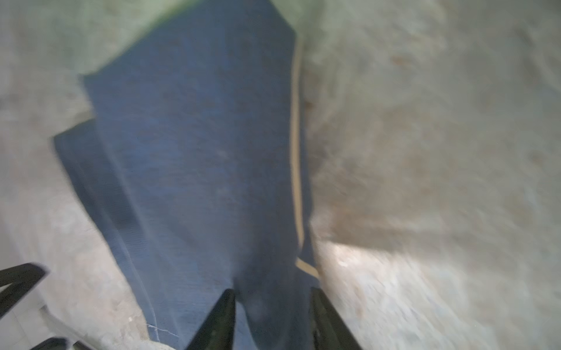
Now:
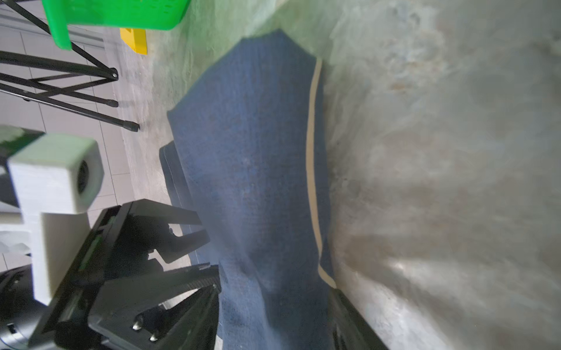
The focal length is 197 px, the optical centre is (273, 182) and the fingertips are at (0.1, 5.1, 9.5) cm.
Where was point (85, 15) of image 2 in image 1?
out of view
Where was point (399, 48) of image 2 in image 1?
[402, 20]
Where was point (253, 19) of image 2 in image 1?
out of view
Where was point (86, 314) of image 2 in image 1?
out of view
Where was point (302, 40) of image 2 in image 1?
[283, 7]
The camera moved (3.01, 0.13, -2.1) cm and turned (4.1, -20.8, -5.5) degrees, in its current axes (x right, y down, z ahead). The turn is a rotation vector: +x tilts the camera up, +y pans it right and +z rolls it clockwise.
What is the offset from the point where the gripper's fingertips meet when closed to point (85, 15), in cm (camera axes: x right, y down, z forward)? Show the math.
In image 1: out of view, so can't triangulate
Depth by eye ≈ 16.4 cm
Right of the camera ≈ -15.6 cm
Down from the camera ≈ -13.1 cm
From the fingertips = (right, down, depth) - fingertips = (-15.6, -13.1, 16.4) - (0.1, 5.1, 9.5) = (-15.7, -18.2, 6.9) cm
Between the fingers? no
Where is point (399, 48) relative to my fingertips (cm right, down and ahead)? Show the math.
In image 1: (402, 20)
Lens distortion: small
Corrected for the turn = (402, 20) rotated by (-4.1, 20.8, 5.5) degrees = (551, 2)
Parallax in x = 551 - 399 = 152 px
Pixels from centre = 551 - 273 = 278 px
Depth = (focal length × move right - pixels from centre × move ahead) / parallax = (197 × 3.01 - 278 × (-2.1)) / 152 = (592.97 - (-583.8)) / 152 = 1176.77 / 152 = 7.7 cm
Right of the camera ≈ 5.0 cm
Down from the camera ≈ -5.0 cm
From the fingertips = (right, down, depth) - fingertips = (5.0, -5.0, 7.7) - (0.1, 5.1, 9.5) = (4.9, -10.1, -1.8) cm
Between the fingers? no
